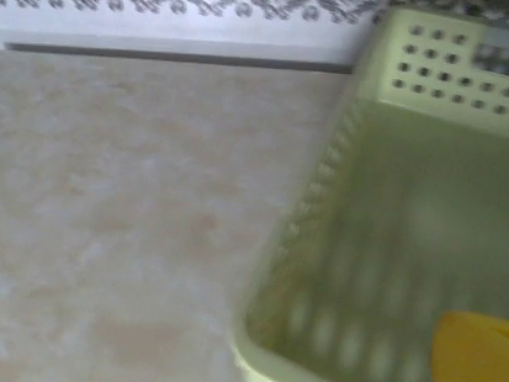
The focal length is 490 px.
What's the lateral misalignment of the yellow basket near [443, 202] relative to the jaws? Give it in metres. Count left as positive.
-0.170
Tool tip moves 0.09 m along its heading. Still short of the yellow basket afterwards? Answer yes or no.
yes
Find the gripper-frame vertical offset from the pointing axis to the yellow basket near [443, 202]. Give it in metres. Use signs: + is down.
0.098
